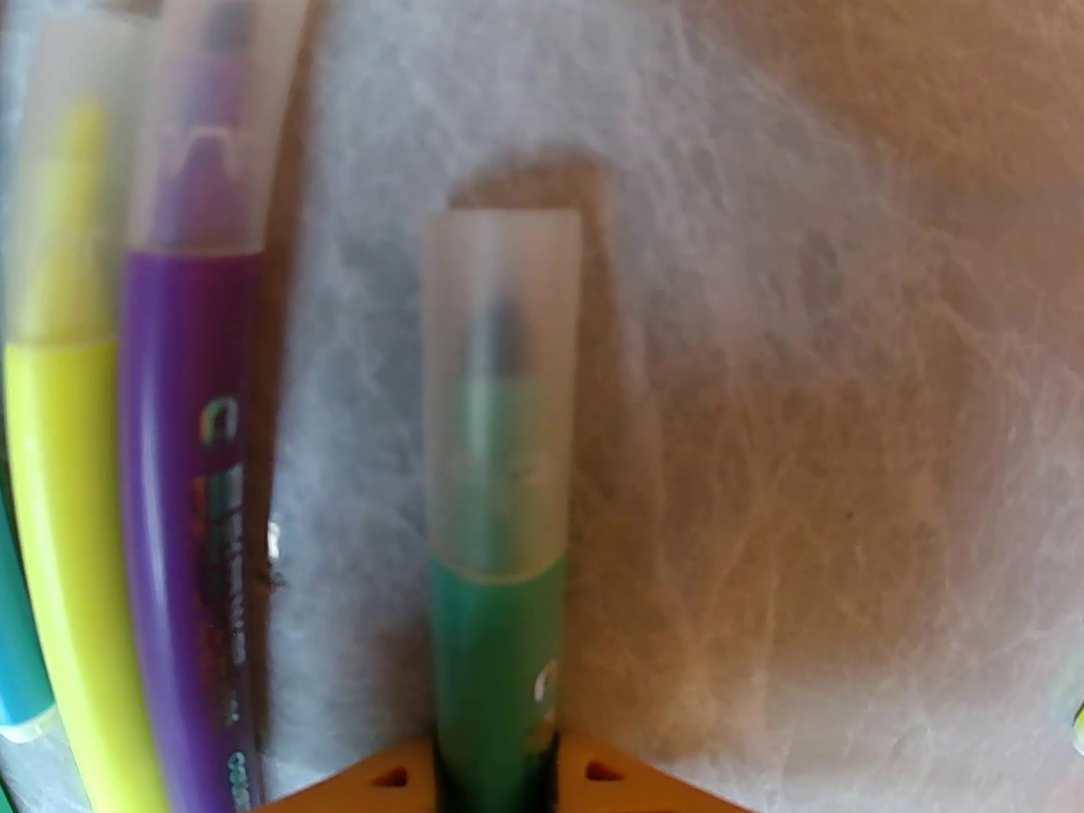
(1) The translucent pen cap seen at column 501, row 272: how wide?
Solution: 1.5 centimeters, roughly.
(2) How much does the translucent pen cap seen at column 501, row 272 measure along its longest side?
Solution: Around 3.7 centimeters long.
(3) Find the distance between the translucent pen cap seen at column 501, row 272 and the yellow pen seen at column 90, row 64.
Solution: approx 5.5 centimeters
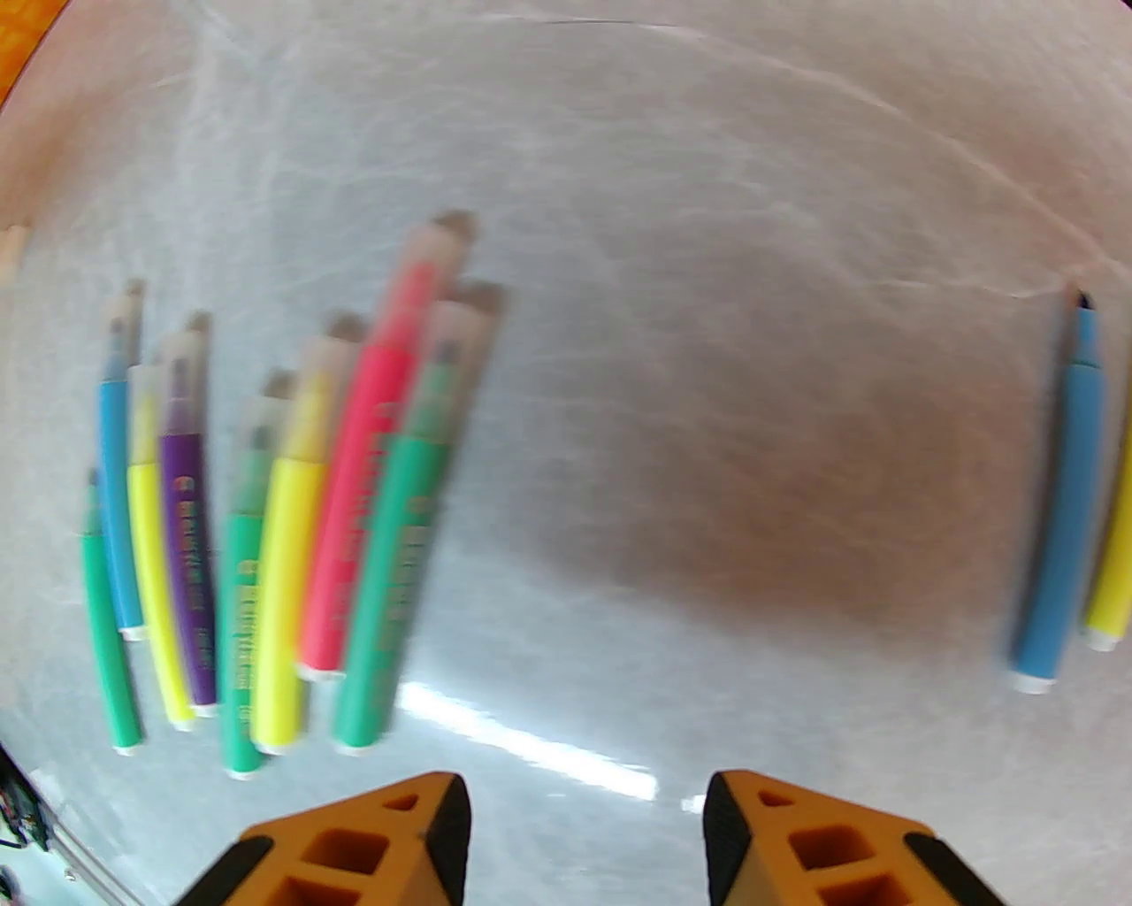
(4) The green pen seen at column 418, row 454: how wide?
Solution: 1.7 centimeters, roughly.
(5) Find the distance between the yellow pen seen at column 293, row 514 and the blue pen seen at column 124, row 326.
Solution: approx 12.5 centimeters
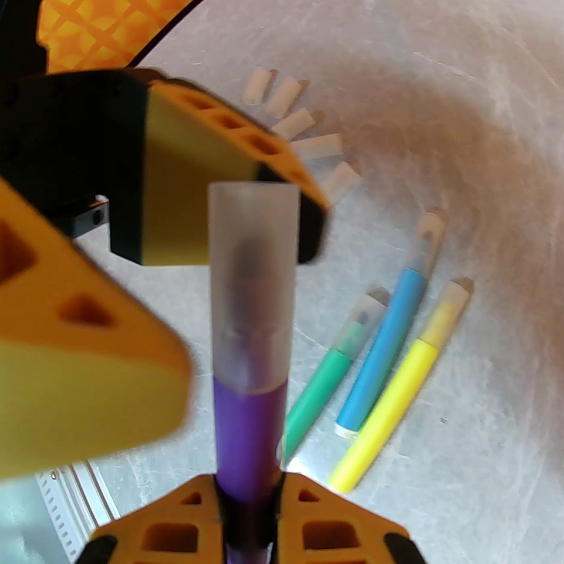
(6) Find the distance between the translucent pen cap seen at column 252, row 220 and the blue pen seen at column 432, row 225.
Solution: approx 19.0 centimeters
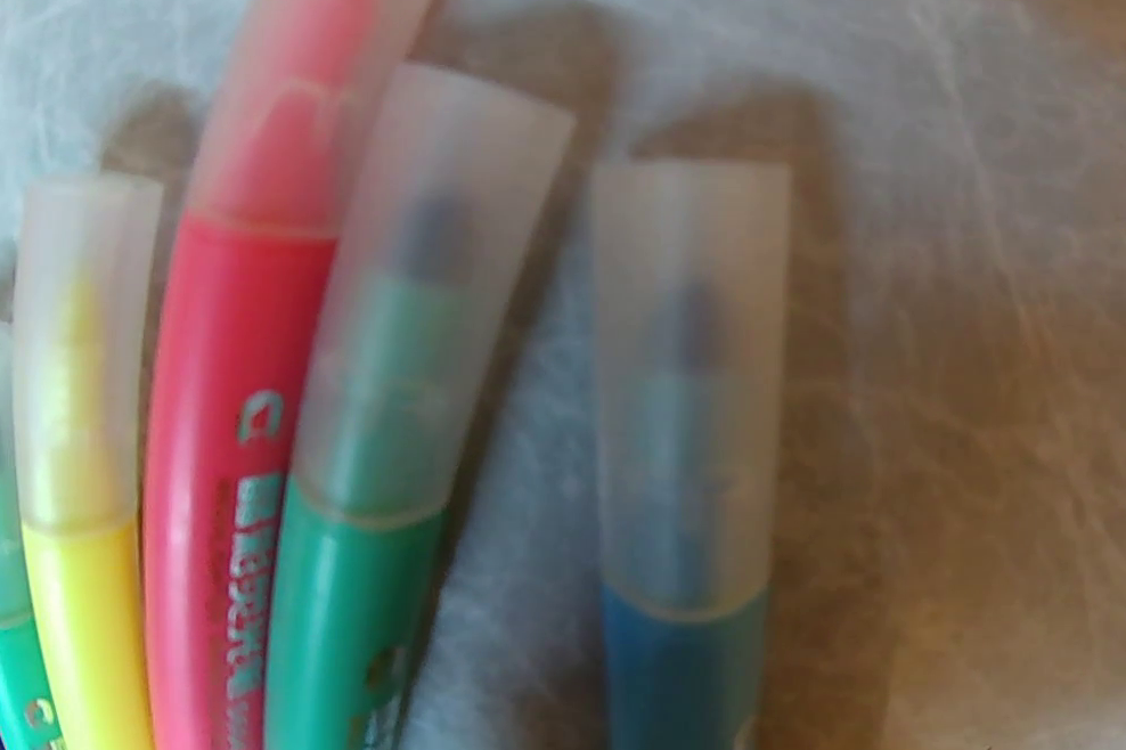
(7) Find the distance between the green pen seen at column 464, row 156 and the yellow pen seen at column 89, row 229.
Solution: approx 4.1 centimeters
